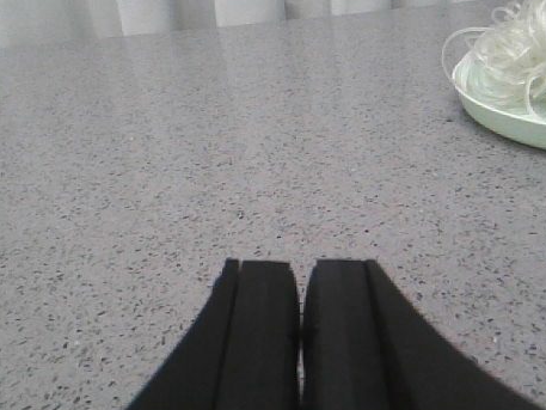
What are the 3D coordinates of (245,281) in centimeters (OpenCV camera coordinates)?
(-0.5, 1.4, 10.7)

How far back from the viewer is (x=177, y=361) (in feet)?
0.27

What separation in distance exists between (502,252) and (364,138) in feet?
0.45

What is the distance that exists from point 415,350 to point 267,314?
0.03 m

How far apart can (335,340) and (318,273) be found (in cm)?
2.1

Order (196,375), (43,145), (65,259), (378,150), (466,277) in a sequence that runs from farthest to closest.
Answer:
(43,145) → (378,150) → (65,259) → (466,277) → (196,375)

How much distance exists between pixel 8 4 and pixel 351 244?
2.006 ft

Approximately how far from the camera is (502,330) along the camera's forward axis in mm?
203

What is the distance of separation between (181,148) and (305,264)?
15.7cm

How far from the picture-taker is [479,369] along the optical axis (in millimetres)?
78

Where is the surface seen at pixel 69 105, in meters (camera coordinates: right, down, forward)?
(-0.164, -0.081, 0.482)

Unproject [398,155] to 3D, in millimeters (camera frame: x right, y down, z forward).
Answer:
(71, -28, 329)

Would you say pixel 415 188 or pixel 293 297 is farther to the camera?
pixel 415 188

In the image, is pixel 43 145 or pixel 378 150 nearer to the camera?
pixel 378 150

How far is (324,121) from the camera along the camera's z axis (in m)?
0.39

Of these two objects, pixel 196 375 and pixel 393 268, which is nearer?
pixel 196 375

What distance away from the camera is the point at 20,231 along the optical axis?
0.31 m

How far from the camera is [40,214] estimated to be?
1.057 ft

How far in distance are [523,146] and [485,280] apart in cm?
12.6

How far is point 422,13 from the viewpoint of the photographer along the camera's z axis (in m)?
0.62

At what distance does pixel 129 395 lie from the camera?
202mm

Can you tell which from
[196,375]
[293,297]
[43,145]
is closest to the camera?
[196,375]

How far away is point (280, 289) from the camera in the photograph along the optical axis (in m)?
0.10
